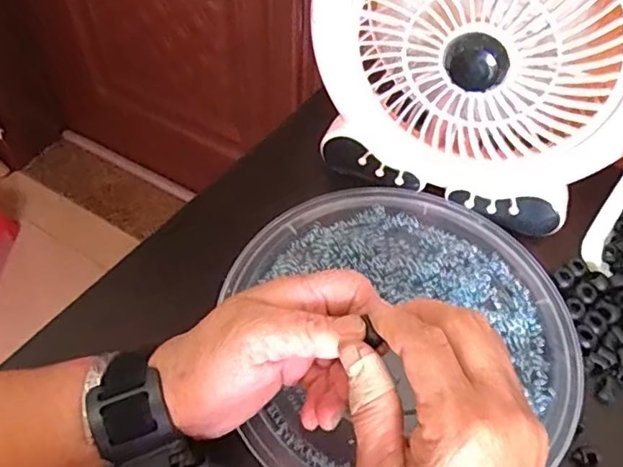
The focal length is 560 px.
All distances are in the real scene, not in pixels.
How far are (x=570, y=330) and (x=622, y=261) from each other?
75 millimetres

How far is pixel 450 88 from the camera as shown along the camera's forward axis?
14.89 inches

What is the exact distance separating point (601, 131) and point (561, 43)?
0.236 ft

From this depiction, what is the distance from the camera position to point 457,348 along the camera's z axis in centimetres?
25.3

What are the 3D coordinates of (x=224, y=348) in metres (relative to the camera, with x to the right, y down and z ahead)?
(-0.040, 0.052, 0.267)

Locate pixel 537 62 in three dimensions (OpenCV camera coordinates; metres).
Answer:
(0.145, -0.110, 0.348)

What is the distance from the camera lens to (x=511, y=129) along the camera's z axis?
390mm

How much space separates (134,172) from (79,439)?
1264mm

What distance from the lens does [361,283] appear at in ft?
0.99

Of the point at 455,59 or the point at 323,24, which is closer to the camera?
the point at 455,59

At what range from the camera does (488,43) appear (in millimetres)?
344

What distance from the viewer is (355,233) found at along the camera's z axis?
0.43m

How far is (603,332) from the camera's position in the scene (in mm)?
389

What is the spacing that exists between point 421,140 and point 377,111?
0.04 meters

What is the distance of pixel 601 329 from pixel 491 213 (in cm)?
11.3

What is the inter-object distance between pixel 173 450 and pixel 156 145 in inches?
48.42

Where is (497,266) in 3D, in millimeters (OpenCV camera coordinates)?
(140, 23, 418)

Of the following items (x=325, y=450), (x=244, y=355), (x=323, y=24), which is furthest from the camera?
(x=323, y=24)

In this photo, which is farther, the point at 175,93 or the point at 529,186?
the point at 175,93

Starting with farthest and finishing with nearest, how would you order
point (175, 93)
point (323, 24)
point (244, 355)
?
point (175, 93) > point (323, 24) > point (244, 355)

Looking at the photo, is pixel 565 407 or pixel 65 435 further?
pixel 565 407

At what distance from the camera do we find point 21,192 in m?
1.46

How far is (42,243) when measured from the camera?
55.45 inches
